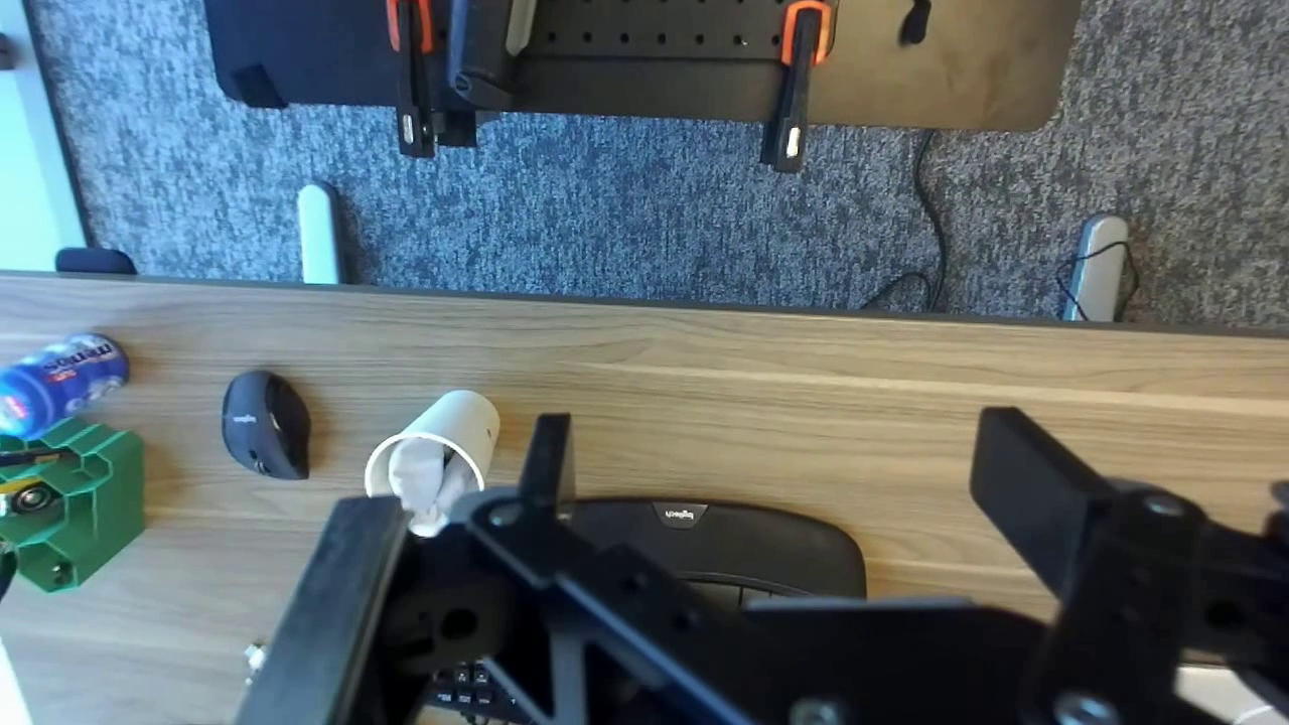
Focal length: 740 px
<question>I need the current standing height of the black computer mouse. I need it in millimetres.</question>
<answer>39</answer>
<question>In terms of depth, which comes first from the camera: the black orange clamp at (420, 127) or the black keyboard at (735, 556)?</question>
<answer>black orange clamp</answer>
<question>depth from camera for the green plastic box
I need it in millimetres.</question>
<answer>640</answer>
